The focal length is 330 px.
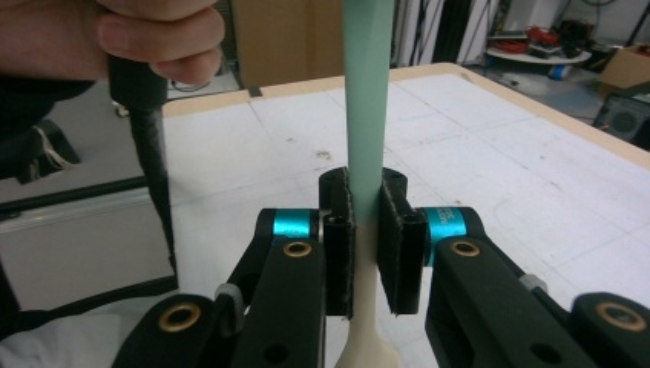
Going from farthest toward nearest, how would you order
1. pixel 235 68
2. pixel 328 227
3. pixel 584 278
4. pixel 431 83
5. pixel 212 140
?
pixel 235 68
pixel 431 83
pixel 212 140
pixel 584 278
pixel 328 227

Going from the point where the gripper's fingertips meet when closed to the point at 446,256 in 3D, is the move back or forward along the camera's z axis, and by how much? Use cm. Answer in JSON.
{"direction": "back", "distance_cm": 4.5}

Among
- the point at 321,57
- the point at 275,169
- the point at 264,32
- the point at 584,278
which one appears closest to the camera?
the point at 584,278

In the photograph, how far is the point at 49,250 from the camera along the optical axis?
1.043 metres

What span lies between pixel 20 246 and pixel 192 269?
3.880ft

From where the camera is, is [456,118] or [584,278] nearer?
[584,278]

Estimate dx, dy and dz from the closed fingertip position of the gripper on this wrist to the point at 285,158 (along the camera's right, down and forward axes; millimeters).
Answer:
(-54, -35, 270)

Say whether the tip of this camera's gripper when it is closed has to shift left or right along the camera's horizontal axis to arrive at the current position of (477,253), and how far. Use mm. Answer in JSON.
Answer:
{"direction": "right", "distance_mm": 22}

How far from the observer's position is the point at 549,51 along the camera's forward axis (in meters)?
2.475

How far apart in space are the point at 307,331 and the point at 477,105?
0.541m

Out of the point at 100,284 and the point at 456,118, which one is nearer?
the point at 456,118

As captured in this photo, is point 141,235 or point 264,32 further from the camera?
point 264,32

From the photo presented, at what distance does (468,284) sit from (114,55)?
157mm

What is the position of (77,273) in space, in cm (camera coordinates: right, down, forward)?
(-73.2, 26.8, 97.6)

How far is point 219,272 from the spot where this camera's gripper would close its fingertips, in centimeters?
18.1

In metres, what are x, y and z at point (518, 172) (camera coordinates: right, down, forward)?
(0.217, -0.012, 0.372)

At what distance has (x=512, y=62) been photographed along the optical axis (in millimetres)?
2657

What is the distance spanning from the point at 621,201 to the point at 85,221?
1.399 metres

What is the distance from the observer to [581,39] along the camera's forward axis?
8.491ft

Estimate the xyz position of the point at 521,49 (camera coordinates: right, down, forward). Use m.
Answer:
(1.515, -1.028, 2.546)

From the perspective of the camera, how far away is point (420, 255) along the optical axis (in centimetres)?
8.0

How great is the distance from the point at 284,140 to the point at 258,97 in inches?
5.77

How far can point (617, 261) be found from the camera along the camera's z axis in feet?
0.897

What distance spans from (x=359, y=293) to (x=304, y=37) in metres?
1.857

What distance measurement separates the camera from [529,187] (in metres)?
0.350

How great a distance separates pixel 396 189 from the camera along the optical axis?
0.095 meters

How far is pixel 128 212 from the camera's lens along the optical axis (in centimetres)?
118.8
